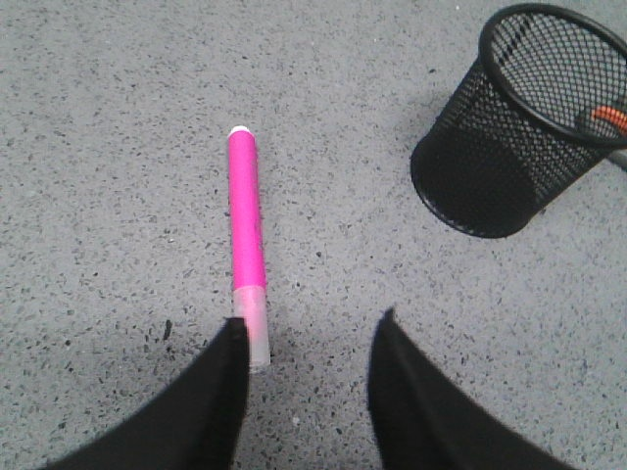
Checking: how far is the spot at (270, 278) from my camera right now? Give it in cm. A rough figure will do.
25 cm
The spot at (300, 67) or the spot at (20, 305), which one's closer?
the spot at (20, 305)
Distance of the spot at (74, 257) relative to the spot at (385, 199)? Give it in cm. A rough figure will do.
17 cm
